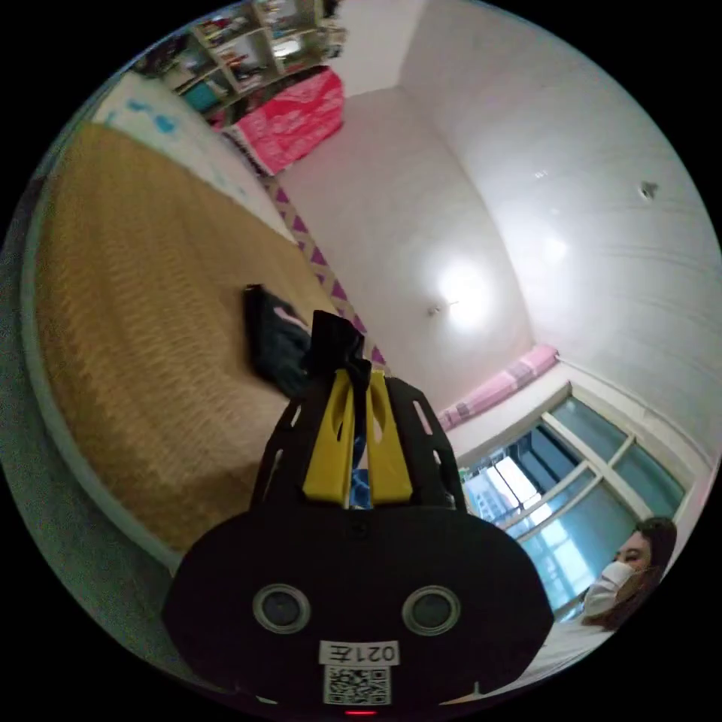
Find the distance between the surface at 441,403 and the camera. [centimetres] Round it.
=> About 237 cm
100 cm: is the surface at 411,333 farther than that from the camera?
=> Yes
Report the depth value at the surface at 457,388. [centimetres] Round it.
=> About 230 cm
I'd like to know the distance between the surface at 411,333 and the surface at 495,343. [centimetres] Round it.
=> About 100 cm
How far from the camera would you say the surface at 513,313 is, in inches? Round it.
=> About 78 in
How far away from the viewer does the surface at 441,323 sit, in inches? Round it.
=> About 82 in
